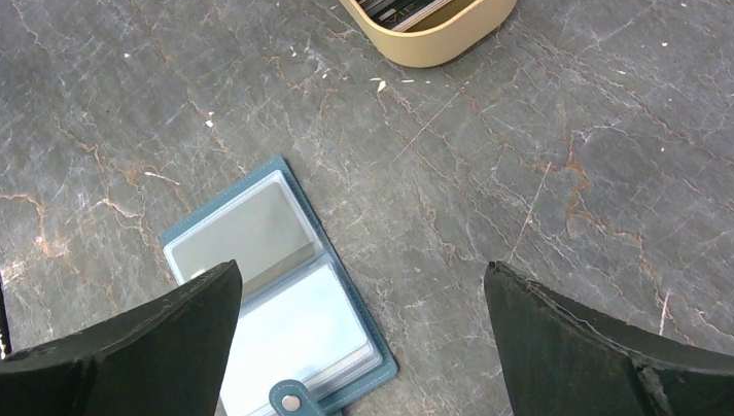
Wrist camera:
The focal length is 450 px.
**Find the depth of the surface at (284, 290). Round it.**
26 cm

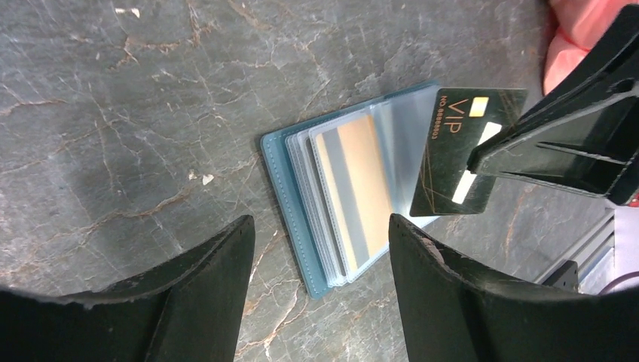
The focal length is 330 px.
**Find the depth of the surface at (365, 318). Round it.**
23 cm

